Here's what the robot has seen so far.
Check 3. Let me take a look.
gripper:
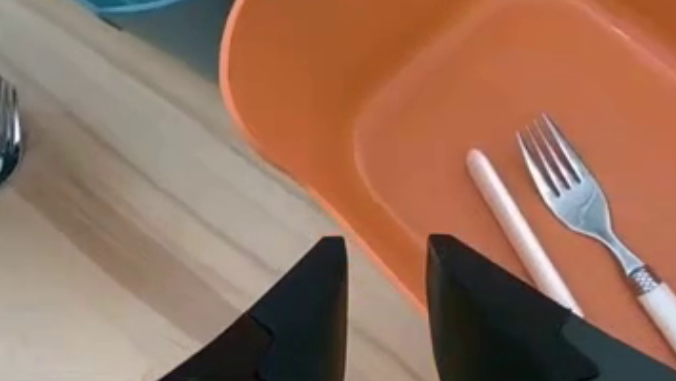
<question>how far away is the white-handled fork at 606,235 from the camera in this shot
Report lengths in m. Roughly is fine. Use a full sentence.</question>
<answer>The depth at the white-handled fork at 606,235 is 0.27 meters.</answer>
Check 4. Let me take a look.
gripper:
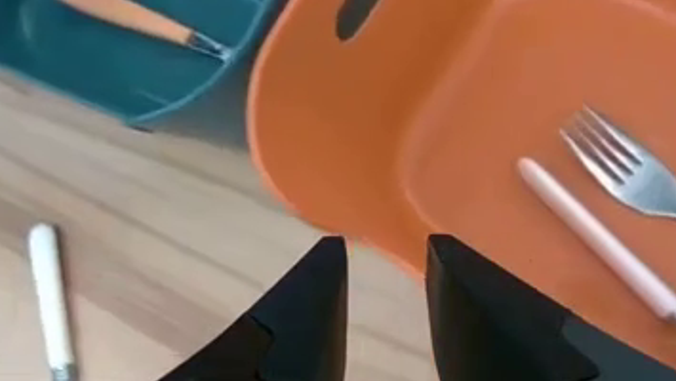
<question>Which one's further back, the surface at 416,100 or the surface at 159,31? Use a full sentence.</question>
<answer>Given the surface at 416,100 and the surface at 159,31, the farther one from the lens is the surface at 159,31.</answer>
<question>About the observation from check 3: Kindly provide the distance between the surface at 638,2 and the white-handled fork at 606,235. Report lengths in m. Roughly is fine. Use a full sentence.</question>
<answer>The surface at 638,2 and the white-handled fork at 606,235 sit about 0.11 meters from each other.</answer>
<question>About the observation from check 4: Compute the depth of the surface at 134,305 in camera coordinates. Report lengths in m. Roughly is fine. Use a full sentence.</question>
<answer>The surface at 134,305 has a depth from the camera of 0.34 meters.</answer>
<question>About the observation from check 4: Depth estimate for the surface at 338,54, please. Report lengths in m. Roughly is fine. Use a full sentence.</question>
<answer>From the lens, the surface at 338,54 is about 0.24 meters away.</answer>
